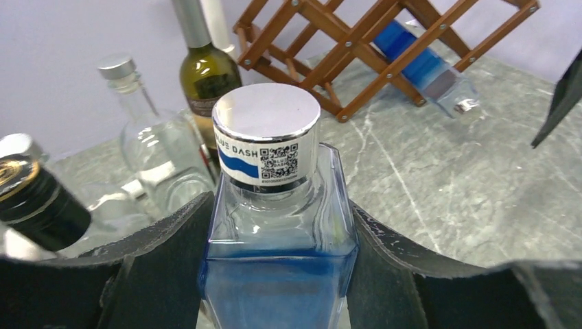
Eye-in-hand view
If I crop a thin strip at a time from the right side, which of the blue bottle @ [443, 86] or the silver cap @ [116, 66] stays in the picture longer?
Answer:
the silver cap
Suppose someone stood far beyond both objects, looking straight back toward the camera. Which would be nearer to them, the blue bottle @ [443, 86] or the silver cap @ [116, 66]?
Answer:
the blue bottle
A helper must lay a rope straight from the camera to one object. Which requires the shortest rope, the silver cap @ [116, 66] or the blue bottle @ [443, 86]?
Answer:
the silver cap
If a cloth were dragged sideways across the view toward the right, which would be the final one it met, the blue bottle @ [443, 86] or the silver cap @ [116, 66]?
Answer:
the blue bottle
